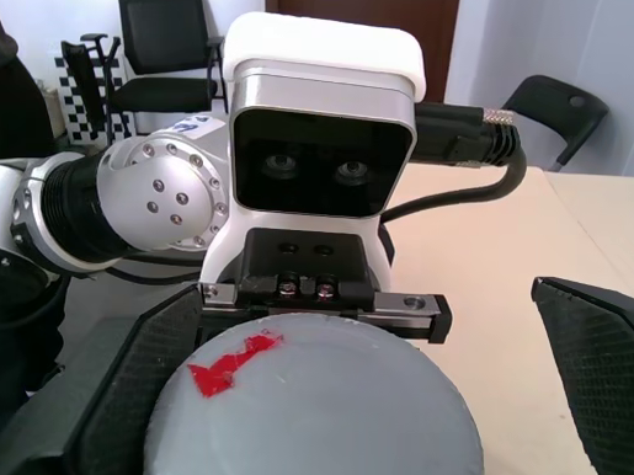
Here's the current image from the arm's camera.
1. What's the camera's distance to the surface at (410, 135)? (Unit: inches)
4.4 in, roughly.
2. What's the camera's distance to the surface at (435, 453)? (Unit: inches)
2.7 in, roughly.
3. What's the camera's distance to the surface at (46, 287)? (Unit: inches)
11.5 in, roughly.
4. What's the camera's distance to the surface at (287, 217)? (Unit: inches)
5.7 in, roughly.
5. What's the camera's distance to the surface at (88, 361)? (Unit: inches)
2.6 in, roughly.
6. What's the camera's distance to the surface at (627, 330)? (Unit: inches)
2.8 in, roughly.
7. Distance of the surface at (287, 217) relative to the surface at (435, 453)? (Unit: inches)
Estimated: 3.5 in.
